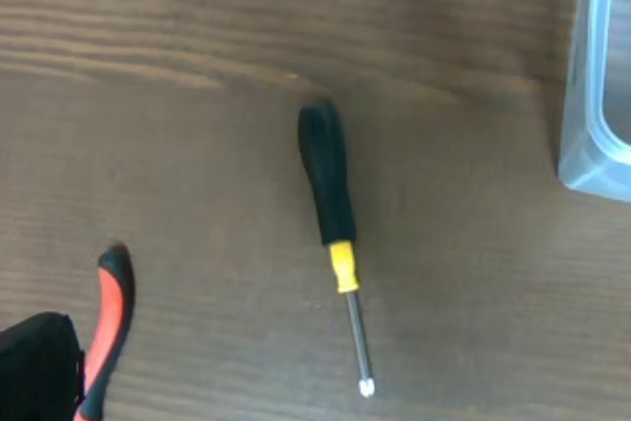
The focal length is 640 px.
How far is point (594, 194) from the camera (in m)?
0.34
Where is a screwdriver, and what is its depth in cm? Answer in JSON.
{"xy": [320, 138], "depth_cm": 33.7}
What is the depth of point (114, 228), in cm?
33.4
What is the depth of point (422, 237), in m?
0.33
